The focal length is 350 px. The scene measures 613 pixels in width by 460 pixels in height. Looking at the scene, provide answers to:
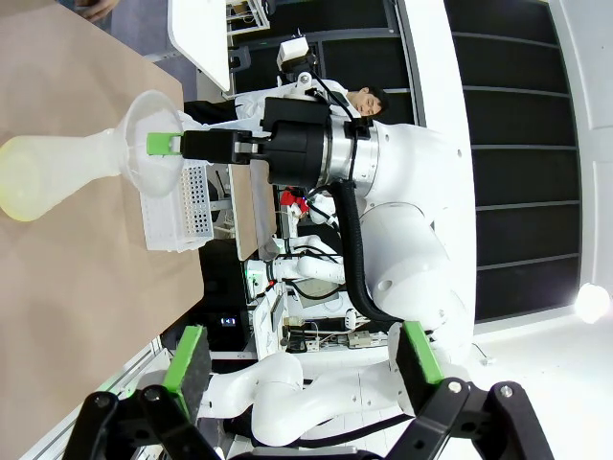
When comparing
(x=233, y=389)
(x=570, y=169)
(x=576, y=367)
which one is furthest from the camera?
(x=570, y=169)

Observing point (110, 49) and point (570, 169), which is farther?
point (570, 169)

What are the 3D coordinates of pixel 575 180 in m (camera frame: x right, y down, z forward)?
(4.146, -0.852, 4.136)

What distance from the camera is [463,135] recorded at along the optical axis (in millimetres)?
4037

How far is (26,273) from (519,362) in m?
4.52

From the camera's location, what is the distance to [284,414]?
0.65m

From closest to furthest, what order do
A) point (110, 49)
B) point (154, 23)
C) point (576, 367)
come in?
1. point (110, 49)
2. point (154, 23)
3. point (576, 367)

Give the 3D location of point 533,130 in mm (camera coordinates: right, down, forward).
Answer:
(3321, -1529, 4111)

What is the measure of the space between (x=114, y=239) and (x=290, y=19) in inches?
216.24

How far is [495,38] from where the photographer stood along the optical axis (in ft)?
12.99

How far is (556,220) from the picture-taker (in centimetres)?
426.3

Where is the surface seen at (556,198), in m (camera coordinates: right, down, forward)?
(3.748, -0.557, 4.218)

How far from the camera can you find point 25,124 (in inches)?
12.53

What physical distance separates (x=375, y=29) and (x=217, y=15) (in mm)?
4439

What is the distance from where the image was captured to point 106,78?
500 mm

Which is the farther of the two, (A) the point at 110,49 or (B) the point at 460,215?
(B) the point at 460,215

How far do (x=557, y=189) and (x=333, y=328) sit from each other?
392.7 cm

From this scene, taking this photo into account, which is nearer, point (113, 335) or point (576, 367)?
point (113, 335)

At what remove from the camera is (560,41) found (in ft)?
12.24

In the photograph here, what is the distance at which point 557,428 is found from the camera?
2222 millimetres

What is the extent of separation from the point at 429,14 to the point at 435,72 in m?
0.89

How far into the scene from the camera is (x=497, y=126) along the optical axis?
4.17 metres

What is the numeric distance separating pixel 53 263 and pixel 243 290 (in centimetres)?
150.4
